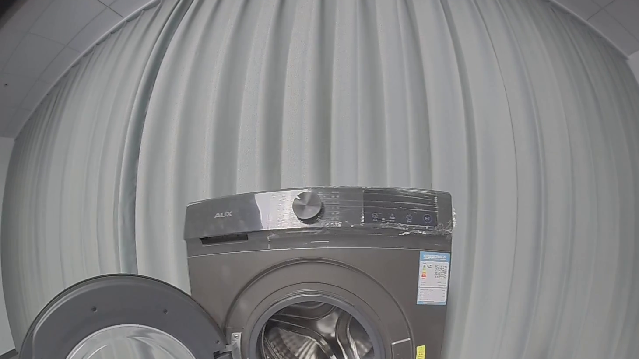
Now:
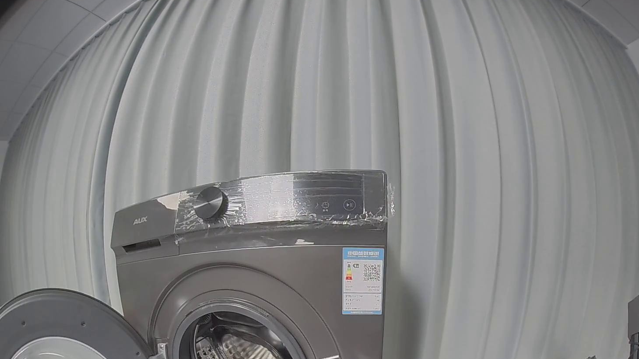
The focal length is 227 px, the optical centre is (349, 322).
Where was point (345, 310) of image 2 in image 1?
[419, 301]
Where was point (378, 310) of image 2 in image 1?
[443, 301]
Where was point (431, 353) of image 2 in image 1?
[456, 344]
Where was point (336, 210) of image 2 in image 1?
[418, 222]
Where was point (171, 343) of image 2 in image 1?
[249, 332]
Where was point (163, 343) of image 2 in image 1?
[237, 333]
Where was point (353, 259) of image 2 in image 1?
[428, 261]
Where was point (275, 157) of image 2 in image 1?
[317, 163]
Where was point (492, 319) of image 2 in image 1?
[508, 314]
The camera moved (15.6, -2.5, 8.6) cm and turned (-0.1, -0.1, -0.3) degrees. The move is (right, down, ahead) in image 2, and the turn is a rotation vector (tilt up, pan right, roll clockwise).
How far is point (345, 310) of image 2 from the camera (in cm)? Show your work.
Same point in image 1: (419, 301)
Lens distortion: small
Without the rotation = (419, 301) rotated by (0.1, 0.1, 0.3) degrees = (420, 301)
Shift in x = 420 - 345 = 75 px
Pixels from centre = 420 - 349 = 71 px
Depth = (focal length · move right - pixels from centre · move ahead) / shift = (227 · 15.6 - 71 · 8.6) / 75 = (3541.2 - 610.6) / 75 = 2930.6 / 75 = 39.1 cm
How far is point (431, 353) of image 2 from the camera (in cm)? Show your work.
Same point in image 1: (456, 344)
Lens distortion: too large to triangulate
Depth by eye ≈ 89.2 cm
